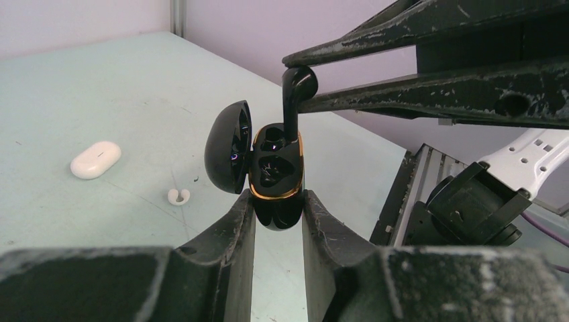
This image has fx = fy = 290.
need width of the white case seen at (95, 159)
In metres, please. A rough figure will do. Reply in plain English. Edge to edge, the white case seen at (95, 159) spans 0.04m.
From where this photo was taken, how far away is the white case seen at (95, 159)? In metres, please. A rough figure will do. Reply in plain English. From the viewpoint of this photo, the white case seen at (95, 159) is 0.37m away.
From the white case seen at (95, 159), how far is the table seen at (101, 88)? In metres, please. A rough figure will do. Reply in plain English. The vector from the white case seen at (95, 159) to the table seen at (101, 88) has a length of 0.22m.
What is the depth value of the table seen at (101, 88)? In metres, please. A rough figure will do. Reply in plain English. The table seen at (101, 88) sits 0.52m from the camera.
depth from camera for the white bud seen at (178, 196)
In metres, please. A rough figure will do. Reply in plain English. The white bud seen at (178, 196) sits 0.38m from the camera.
